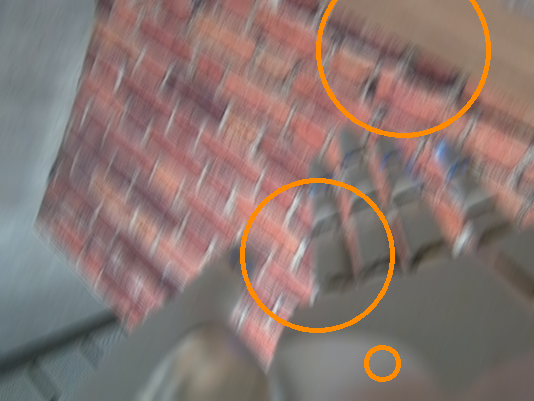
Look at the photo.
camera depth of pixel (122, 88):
35in
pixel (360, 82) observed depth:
22in
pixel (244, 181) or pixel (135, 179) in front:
Pixel (244, 181)
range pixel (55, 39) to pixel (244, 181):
25in
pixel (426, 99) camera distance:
20in
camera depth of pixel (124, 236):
37in
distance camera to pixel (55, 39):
36in
